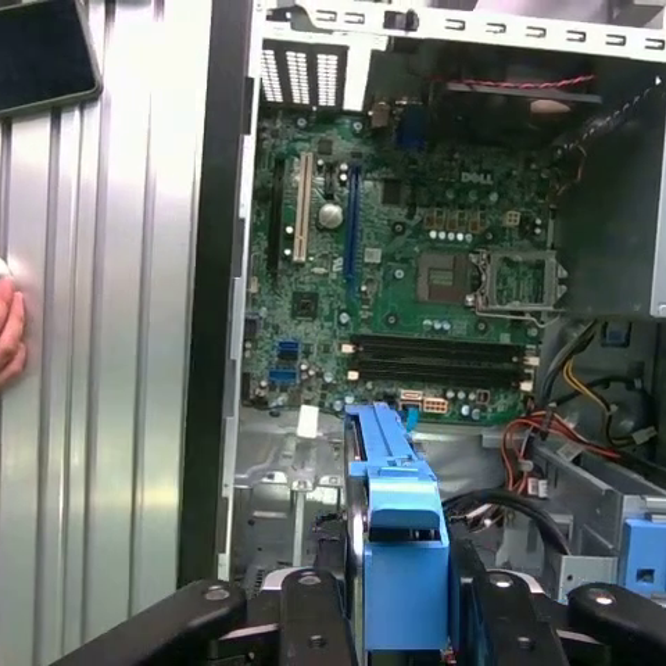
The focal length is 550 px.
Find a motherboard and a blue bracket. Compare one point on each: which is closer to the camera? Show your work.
Motherboard: at (408, 276), depth: about 45.0 cm
Blue bracket: at (408, 544), depth: about 13.6 cm
Compare the depths: 13.6 < 45.0
Closer to the camera: blue bracket
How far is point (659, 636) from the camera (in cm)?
9.5
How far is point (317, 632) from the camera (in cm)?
9.2
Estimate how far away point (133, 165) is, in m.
0.454
